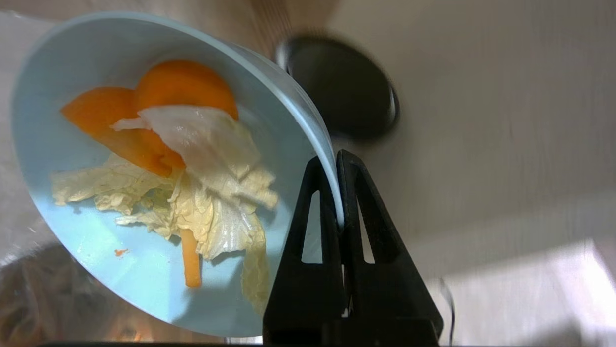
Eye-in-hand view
From where the picture was taken, the point at (432, 64) is about twenty inches away.
The camera's distance to the point at (413, 139) comes out to twenty-one inches.
Seen from the camera, the point at (374, 123) lies at a depth of eighteen inches.
The point at (513, 88) appears at a camera distance of fifteen inches.
